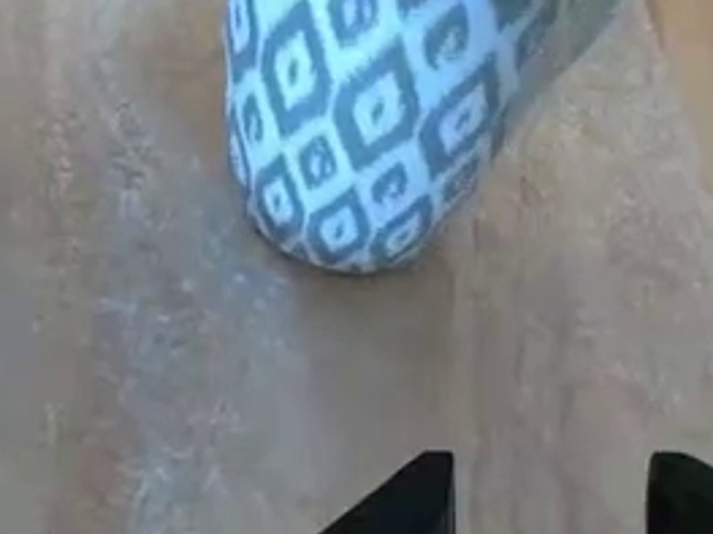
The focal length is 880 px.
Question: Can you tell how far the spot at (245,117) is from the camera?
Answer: It's about 23.7 centimetres away.

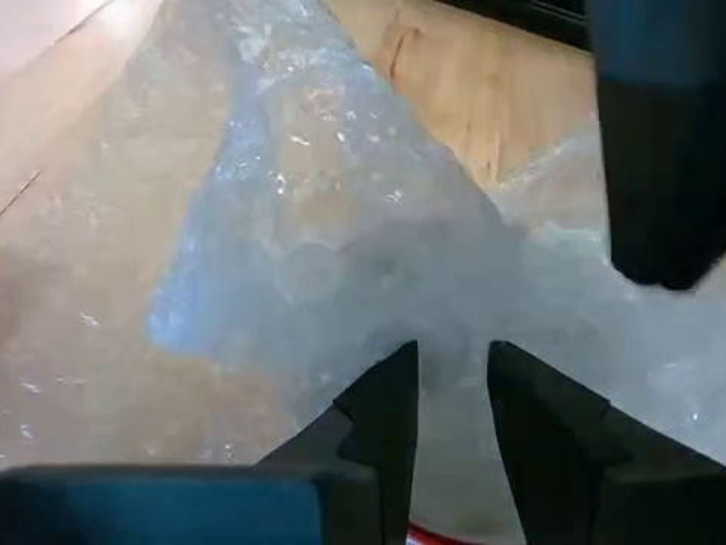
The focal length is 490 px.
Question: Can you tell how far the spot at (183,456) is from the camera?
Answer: It's about 18.8 centimetres away.

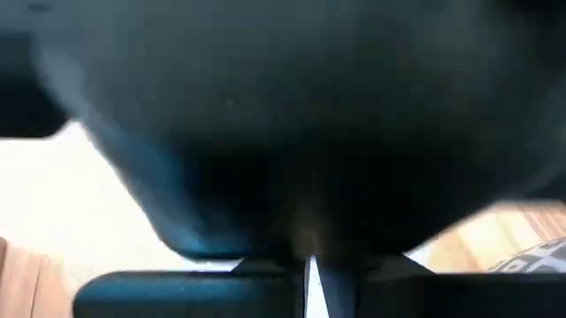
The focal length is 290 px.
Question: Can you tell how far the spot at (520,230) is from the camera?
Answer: It's about 25.5 centimetres away.

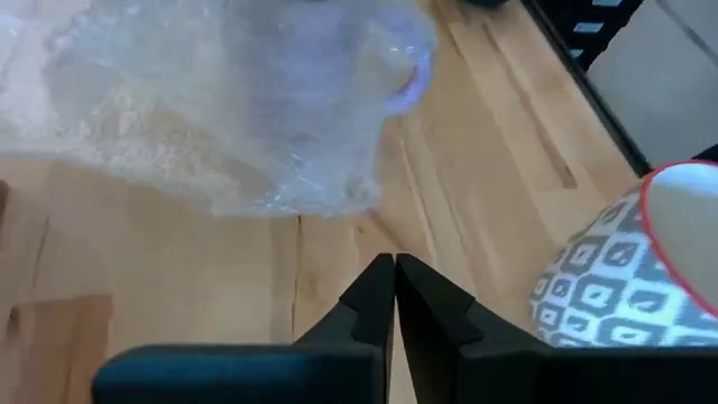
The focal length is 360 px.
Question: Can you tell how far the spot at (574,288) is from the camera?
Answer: It's about 17.9 centimetres away.

